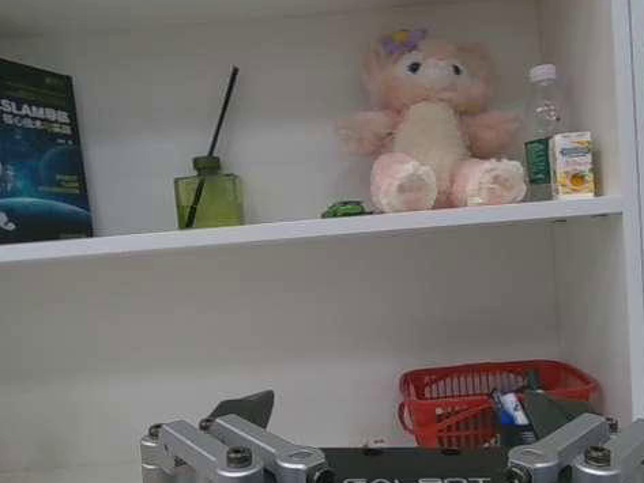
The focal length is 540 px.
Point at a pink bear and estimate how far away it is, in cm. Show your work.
Location: (432, 135)
Edges: (337, 126), (514, 113)
Apparent size = √((514 − 337)² + (126 − 113)²) = 177 px
Physical size ≈ 23.7 cm
Distance from the camera = focal length × physical size / apparent size = 540 × 23.7 / 177 = 72.3 cm
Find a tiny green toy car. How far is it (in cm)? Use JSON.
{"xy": [353, 206], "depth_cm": 63.6}
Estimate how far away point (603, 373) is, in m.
0.674
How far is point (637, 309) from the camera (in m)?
0.591
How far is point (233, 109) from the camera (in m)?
0.810
